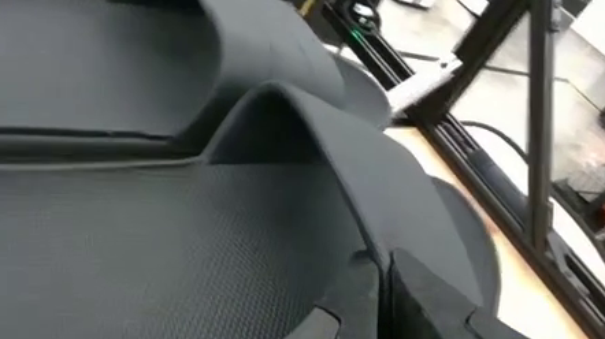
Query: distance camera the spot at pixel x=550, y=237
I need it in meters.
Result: The camera is 0.491 m from the spot at pixel x=550, y=237.
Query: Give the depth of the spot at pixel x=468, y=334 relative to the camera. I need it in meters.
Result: I'd say 0.062 m.
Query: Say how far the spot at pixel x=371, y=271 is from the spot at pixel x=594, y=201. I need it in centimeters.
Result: Around 264.3 cm, point to point.
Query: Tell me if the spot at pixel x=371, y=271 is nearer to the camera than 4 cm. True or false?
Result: false
